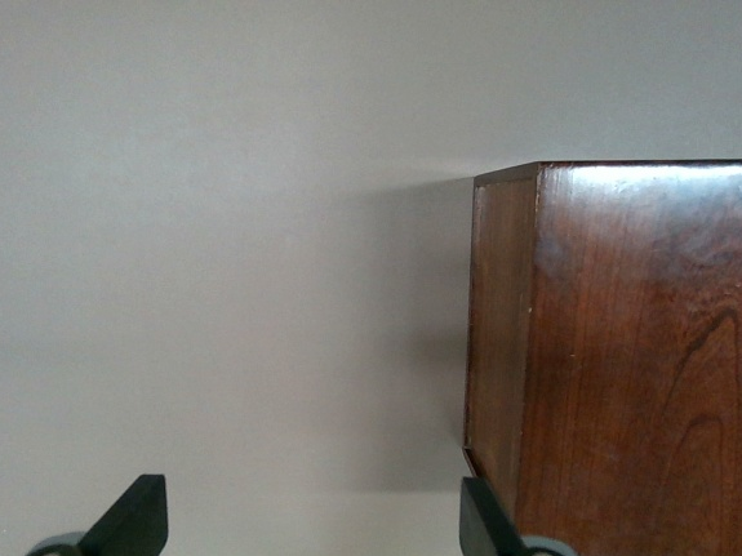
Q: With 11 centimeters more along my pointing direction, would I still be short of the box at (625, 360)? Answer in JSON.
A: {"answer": true}
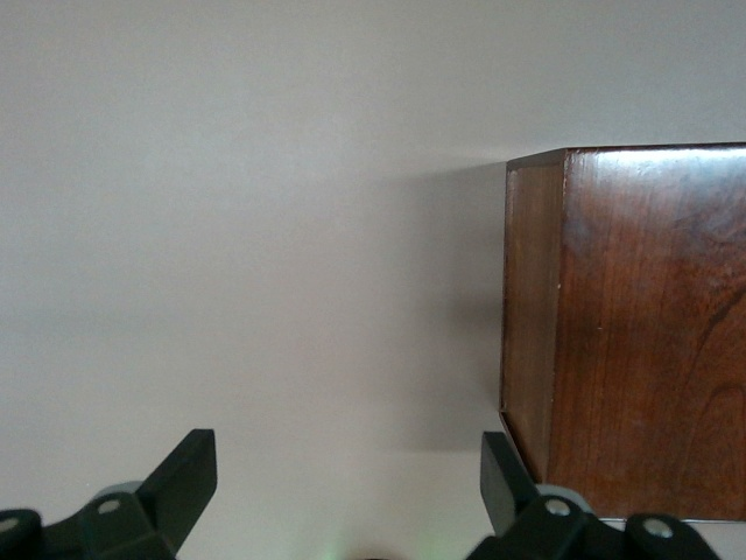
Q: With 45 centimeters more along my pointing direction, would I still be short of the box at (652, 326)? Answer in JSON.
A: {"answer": false}
